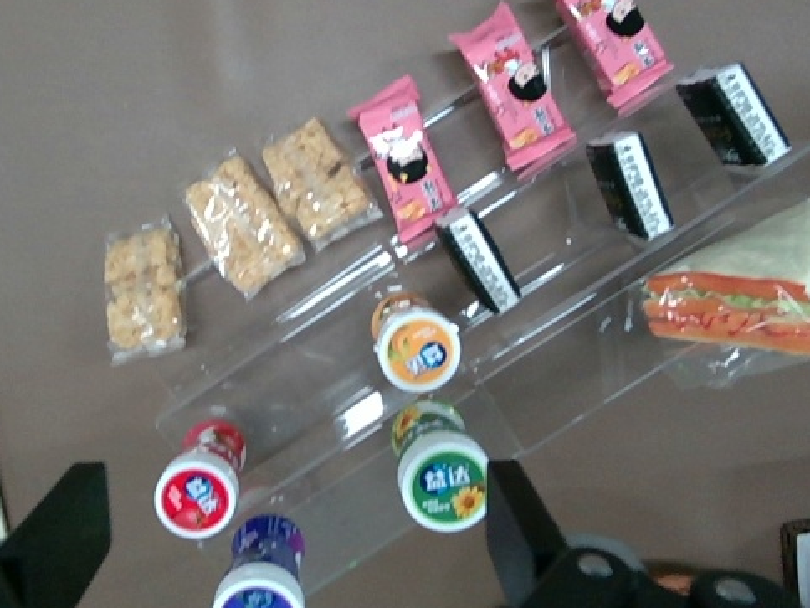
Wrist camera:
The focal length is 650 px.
Is the orange-capped bottle near [415, 344] less than 10 cm away from the gripper tips or not?
=> nope
Could you tell me the side and height adjustment to line the gripper up with the green label? Reply in plain English.
=> Move 6.8 cm right and 10.6 cm down to align with the green label.
what move, relative to the hand itself, reaches the red-capped bottle near [196, 491]
Reply in plain English.
=> That's 9.1 cm left, 14.7 cm down and 26.1 cm forward.
To get my fingers lined up with the blue-capped bottle near [256, 607], which way and how far do I move sideways? Reply in plain English.
=> That's 4.2 cm left.
Would the green label remain out ahead of the end effector after it moves 40 cm forward?
=> nope
